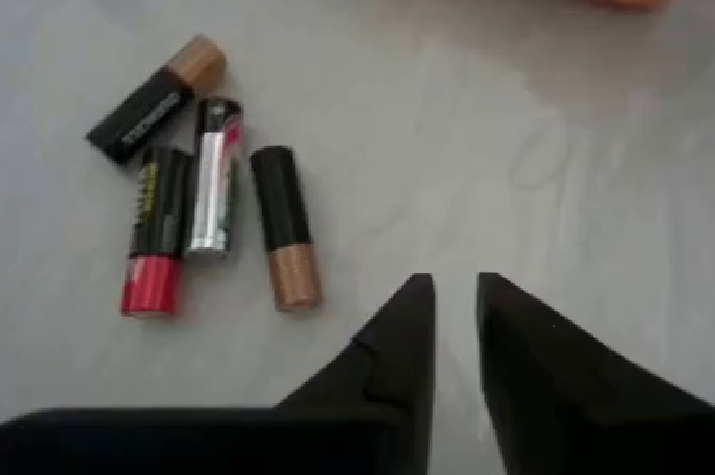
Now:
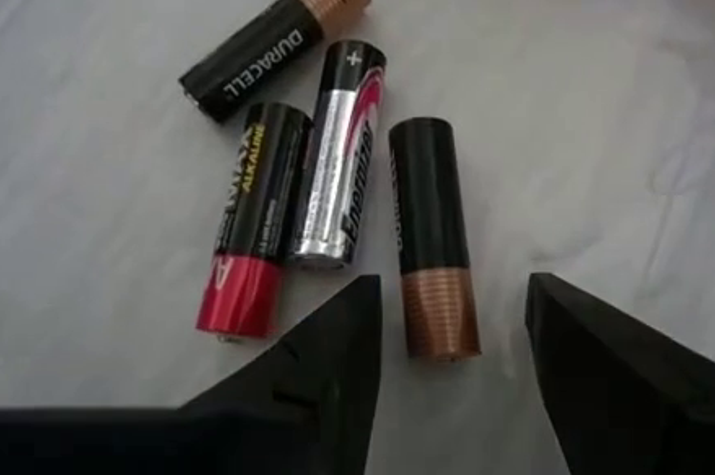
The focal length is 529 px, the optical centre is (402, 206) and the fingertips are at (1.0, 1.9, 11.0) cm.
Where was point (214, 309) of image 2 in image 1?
[132, 296]
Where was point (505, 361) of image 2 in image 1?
[341, 302]
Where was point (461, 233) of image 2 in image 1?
[305, 221]
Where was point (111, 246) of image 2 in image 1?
[45, 262]
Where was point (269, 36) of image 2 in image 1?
[152, 99]
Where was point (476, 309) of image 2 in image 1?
[319, 269]
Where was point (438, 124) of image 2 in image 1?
[283, 151]
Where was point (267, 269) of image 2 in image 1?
[170, 263]
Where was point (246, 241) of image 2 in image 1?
[152, 245]
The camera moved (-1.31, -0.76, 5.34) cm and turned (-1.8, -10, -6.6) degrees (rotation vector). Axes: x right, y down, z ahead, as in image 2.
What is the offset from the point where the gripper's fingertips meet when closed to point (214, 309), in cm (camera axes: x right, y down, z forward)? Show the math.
In image 1: (132, 296)
Lens distortion: small
Without the rotation = (132, 296) rotated by (1.8, 10, 6.6) degrees = (234, 249)
Shift in y = 249 − 309 = -60 px
Pixels from centre = 249 − 206 = 43 px
Depth = (focal length × move down − pixels from centre × move ahead) / shift = (529 × (-0.76) − 43 × 5.34) / (-60) = (-402.04 − 229.62) / (-60) = -631.66 / (-60) = 10.5 cm
Right of the camera = (x − centre x) × depth / focal length = (214 − 402) × 10.5 / 529 = -3.7 cm
Down from the camera = (y − centre y) × depth / focal length = (309 − 206) × 10.5 / 529 = 2.0 cm
From the fingertips = (right, down, depth) − fingertips = (-3.7, 2.0, 10.5) − (1.0, 1.9, 11.0) = (-4.7, 0.1, -0.5) cm
Is that point where the fingertips would close? maybe
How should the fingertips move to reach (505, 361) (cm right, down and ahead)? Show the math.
In image 1: (341, 302)
Lens distortion: small
Without the rotation = (341, 302) rotated by (1.8, 10, 6.6) degrees = (424, 282)
Shift in x = 424 − 505 = -81 px
Pixels from centre = 424 − 402 = 22 px
Depth = (focal length × move right − pixels from centre × move ahead) / shift = (529 × (-1.31) − 22 × 5.34) / (-81) = (-692.99 − 117.48) / (-81) = -810.47 / (-81) = 10.0 cm
Right of the camera = (x − centre x) × depth / focal length = (505 − 402) × 10.0 / 529 = 1.9 cm
Down from the camera = (y − centre y) × depth / focal length = (361 − 206) × 10.0 / 529 = 2.9 cm
From the fingertips = (right, down, depth) − fingertips = (1.9, 2.9, 10.0) − (1.0, 1.9, 11.0) = (0.9, 1.0, -1.0) cm
Is that point where the fingertips would close? yes
